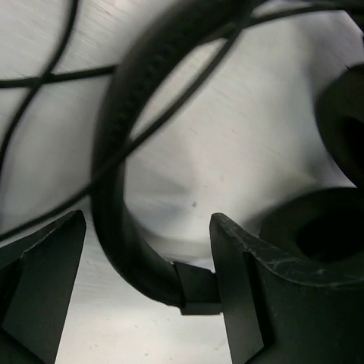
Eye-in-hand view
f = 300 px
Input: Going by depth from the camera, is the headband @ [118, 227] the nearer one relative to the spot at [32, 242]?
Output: No
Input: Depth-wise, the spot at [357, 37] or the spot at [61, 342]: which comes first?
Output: The spot at [357, 37]
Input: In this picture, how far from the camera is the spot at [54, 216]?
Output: 14.1 centimetres
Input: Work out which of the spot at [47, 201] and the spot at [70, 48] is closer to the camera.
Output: The spot at [70, 48]
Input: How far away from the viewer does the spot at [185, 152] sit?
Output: 15.2 centimetres
